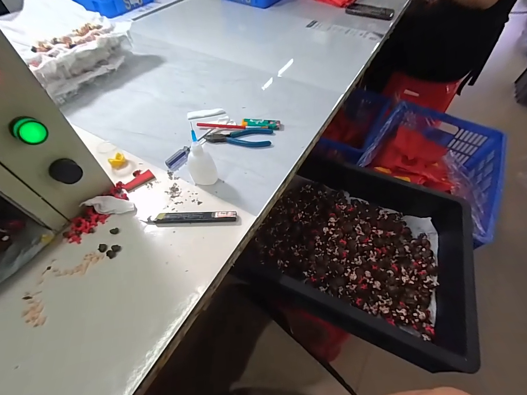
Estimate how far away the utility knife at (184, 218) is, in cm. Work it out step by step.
Edge pixels: (142, 220), (237, 218)
Physical size parallel to the image plane ≈ 14.2 cm
Size in the image = sqrt((237 - 142)^2 + (220 - 218)^2) = 95 px
Focal length ≈ 240 px
Distance = focal length * physical size / size in the image = 240 * 14.2 / 95 = 35.9 cm
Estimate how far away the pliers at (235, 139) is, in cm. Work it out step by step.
Edge pixels: (205, 141), (270, 141)
Physical size parallel to the image plane ≈ 12.7 cm
Size in the image = 270 - 205 = 65 px
Distance = focal length * physical size / size in the image = 240 * 12.7 / 65 = 46.9 cm
